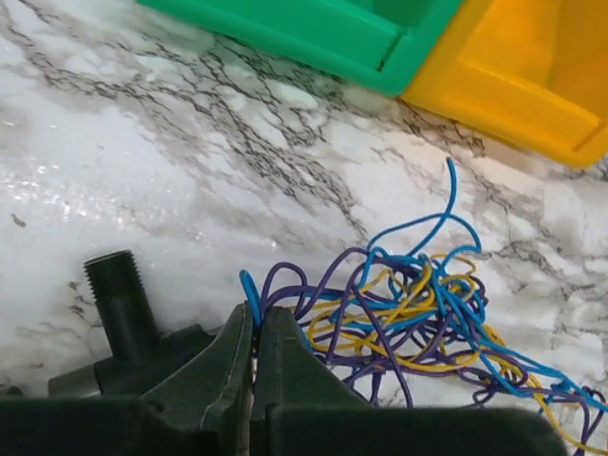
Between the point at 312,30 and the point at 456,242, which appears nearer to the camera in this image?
the point at 312,30

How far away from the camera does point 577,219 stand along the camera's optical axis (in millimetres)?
303

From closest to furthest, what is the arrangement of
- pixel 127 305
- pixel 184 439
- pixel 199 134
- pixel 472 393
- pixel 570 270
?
pixel 184 439
pixel 127 305
pixel 199 134
pixel 472 393
pixel 570 270

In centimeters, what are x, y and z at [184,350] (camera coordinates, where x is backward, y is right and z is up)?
(-18.7, -4.7, -4.9)

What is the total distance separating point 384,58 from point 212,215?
0.101m

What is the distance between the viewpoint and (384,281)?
24.2 cm

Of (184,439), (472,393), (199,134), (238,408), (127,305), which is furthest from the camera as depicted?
(472,393)

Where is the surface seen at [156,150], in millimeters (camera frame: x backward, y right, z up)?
(-212, -65, 34)

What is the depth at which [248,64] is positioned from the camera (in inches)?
9.07

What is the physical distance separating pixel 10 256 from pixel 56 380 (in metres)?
0.053

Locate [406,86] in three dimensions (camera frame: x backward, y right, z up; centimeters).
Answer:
(-22.2, 4.6, 6.3)

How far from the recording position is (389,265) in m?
0.234

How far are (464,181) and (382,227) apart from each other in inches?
2.29

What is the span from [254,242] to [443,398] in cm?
13.5

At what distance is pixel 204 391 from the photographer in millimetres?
80

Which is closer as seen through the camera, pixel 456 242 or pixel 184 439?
pixel 184 439

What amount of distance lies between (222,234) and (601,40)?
227 mm

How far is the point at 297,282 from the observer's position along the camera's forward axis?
0.762 ft

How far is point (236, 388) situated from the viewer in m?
0.082

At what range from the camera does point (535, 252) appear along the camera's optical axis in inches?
11.37

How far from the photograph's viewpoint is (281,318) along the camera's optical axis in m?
0.129

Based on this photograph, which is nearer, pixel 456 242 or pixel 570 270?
pixel 456 242

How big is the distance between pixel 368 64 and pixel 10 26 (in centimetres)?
14.8
